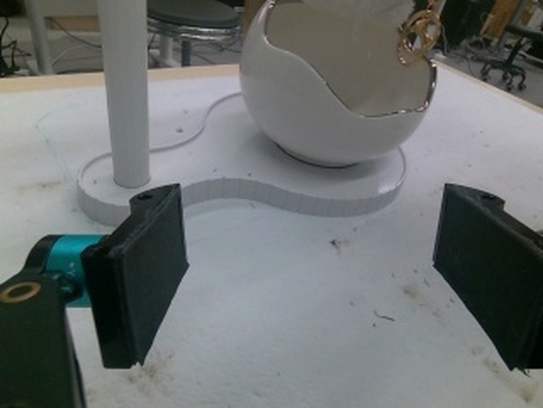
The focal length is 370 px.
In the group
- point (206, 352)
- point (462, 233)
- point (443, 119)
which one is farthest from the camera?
point (443, 119)

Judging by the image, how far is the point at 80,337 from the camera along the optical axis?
151 millimetres

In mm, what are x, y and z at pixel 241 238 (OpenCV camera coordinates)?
(-17, 20, 218)

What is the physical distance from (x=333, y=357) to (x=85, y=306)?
123mm

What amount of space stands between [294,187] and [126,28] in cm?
13.1

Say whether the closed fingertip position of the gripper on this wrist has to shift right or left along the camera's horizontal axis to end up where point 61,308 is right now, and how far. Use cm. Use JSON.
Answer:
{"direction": "left", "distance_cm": 4.6}

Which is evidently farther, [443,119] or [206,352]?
[443,119]

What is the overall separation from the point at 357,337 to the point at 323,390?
34 millimetres

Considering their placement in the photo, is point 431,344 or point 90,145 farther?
point 90,145

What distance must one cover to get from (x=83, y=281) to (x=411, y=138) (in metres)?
0.360

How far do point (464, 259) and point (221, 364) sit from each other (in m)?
0.109

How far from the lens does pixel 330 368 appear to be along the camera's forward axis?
16.5 centimetres

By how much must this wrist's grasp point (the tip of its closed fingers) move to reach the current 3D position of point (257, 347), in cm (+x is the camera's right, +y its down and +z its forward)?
(-1.8, 5.7, 5.3)

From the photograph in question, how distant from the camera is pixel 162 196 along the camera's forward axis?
0.095 metres

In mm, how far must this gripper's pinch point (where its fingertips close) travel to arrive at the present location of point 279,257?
101

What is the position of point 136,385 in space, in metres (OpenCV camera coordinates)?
(-0.053, 0.071, 0.145)

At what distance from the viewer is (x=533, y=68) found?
3.692m

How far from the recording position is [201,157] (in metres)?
0.252

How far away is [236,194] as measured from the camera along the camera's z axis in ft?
0.801

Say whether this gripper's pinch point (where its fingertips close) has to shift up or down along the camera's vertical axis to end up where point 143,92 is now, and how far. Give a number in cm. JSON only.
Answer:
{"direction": "up", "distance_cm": 6.4}

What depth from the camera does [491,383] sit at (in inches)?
6.84

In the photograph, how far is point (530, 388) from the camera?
0.576 feet

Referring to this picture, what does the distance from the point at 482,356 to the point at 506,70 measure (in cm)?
398.2

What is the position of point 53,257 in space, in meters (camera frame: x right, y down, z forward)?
(-0.045, 0.011, 0.077)

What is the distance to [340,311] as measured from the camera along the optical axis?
0.190 meters

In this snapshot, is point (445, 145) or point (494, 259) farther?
point (445, 145)

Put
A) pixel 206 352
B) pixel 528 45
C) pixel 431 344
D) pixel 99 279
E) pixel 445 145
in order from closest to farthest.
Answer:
pixel 99 279 → pixel 206 352 → pixel 431 344 → pixel 445 145 → pixel 528 45
